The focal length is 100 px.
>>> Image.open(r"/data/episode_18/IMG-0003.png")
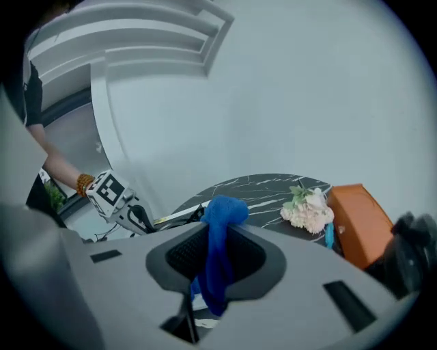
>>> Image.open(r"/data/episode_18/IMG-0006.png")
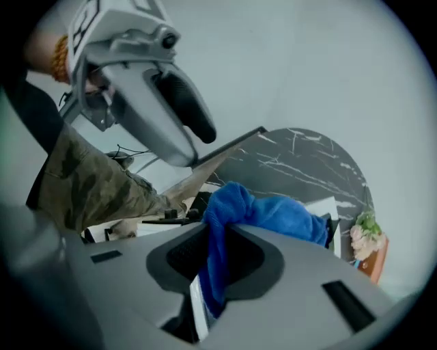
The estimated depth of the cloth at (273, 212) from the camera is 10.3 centimetres.
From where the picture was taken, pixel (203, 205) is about 20.0 centimetres away.
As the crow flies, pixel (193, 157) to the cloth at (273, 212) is 10.1 centimetres.
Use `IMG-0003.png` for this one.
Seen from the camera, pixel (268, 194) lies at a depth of 39.7 centimetres.
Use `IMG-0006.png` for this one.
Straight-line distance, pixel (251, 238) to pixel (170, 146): 9.0 centimetres.
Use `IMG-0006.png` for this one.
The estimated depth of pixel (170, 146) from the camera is 6.4 centimetres.
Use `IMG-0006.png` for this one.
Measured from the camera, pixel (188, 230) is 8.3 centimetres away.
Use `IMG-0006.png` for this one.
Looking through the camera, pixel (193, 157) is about 7.8 centimetres away.
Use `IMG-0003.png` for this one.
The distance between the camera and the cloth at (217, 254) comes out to 9.4 centimetres.
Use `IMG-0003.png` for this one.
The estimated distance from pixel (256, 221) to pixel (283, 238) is 27.5 centimetres.
